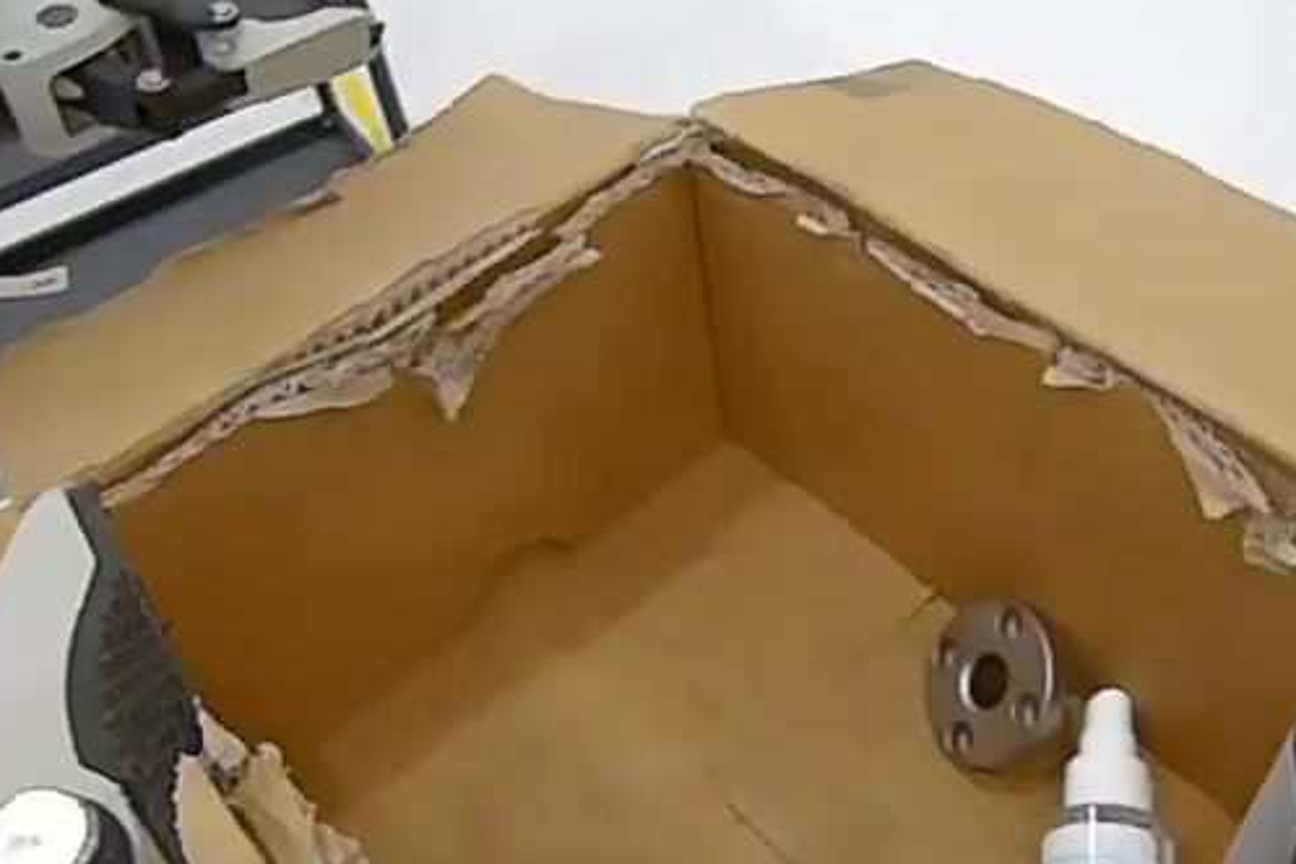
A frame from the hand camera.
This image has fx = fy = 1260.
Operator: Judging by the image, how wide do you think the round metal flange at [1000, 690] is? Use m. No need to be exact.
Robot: Approx. 0.05 m.
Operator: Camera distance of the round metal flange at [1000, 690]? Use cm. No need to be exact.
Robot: Approx. 43 cm.
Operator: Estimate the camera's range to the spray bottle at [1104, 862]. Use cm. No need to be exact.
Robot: Approx. 36 cm.
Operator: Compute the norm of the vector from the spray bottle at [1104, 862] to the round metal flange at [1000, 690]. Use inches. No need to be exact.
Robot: Approx. 3 in.
